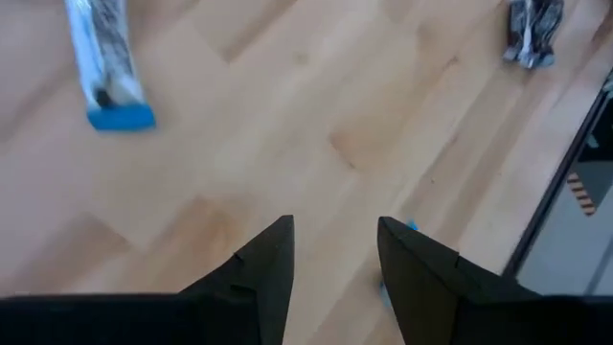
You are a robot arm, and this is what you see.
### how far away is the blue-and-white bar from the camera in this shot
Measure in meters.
0.174 metres

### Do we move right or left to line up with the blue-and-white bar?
Left

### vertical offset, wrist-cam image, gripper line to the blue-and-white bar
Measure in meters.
0.059 metres up

